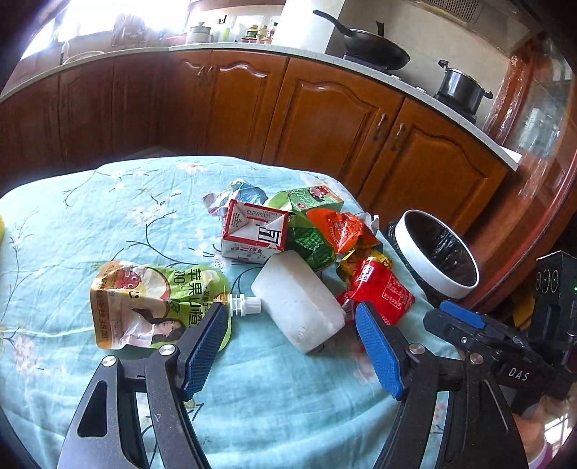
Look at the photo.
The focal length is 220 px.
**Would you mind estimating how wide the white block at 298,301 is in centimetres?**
5.0

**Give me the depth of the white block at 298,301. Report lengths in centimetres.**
16.6

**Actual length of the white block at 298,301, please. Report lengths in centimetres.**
7.8

